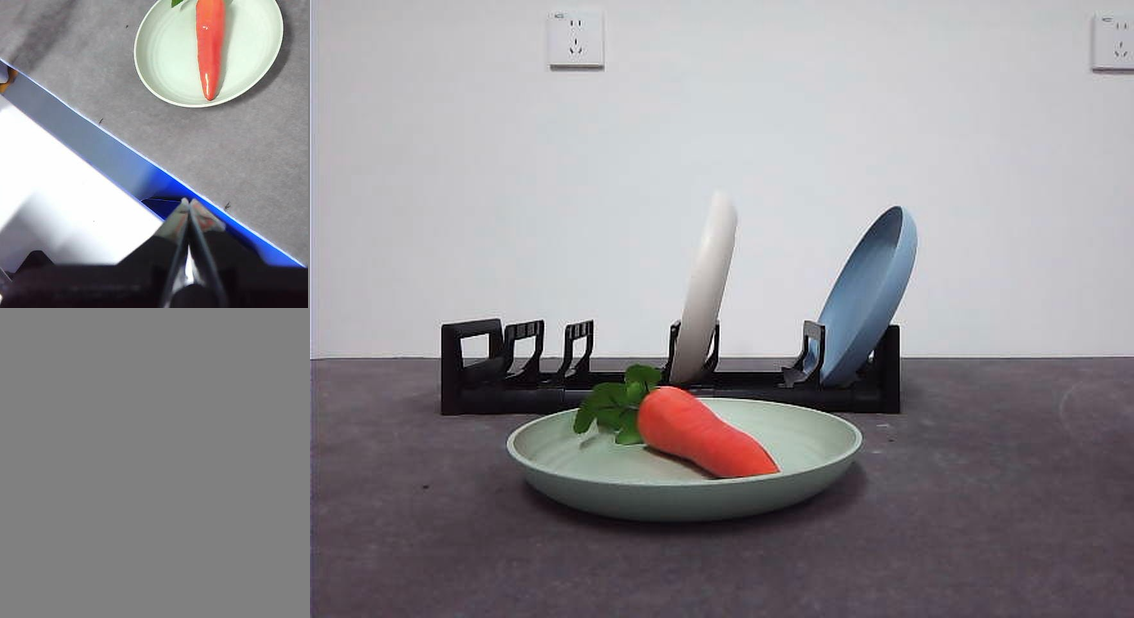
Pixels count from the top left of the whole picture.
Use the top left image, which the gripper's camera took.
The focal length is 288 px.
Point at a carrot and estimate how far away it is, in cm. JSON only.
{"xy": [210, 45], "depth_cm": 36.3}
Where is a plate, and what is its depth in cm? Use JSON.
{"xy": [166, 61], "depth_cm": 41.3}
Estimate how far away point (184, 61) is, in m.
0.405
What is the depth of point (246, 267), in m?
0.059
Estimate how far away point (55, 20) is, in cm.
49.5
